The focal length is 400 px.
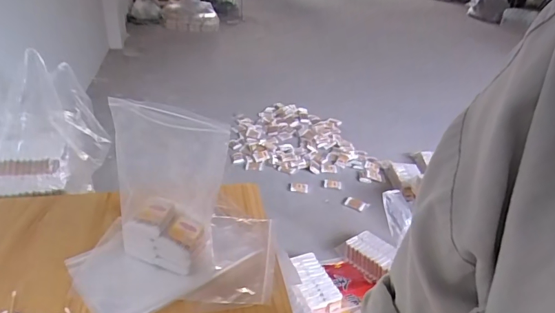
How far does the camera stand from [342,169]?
79.80 inches

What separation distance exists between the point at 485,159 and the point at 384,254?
48.12 inches

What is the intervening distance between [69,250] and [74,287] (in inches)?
5.45

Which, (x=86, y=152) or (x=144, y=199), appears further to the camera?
(x=86, y=152)

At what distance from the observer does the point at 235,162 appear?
2.064 meters

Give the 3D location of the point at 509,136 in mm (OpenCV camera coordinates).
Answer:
(111, -10, 192)

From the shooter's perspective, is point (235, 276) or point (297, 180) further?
point (297, 180)

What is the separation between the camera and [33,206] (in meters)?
0.736

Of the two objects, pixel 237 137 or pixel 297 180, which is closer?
pixel 297 180

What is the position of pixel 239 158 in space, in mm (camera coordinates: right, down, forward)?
(-195, 13, 2084)

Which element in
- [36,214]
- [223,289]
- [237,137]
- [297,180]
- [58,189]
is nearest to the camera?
[223,289]

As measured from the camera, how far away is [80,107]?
5.108ft

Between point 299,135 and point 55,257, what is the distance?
1802 millimetres

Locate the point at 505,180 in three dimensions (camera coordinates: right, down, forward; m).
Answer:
(0.110, 0.012, 0.194)

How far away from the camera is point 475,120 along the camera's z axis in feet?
0.740

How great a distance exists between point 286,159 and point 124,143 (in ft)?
4.981

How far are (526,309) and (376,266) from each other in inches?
46.93

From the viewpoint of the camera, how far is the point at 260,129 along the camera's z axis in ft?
7.964

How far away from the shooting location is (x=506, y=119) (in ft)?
0.632

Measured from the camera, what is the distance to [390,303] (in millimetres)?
312

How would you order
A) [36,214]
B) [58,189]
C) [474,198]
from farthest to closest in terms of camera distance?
[58,189] > [36,214] > [474,198]

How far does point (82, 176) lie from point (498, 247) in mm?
1477

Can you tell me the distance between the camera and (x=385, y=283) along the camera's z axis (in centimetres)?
32.7
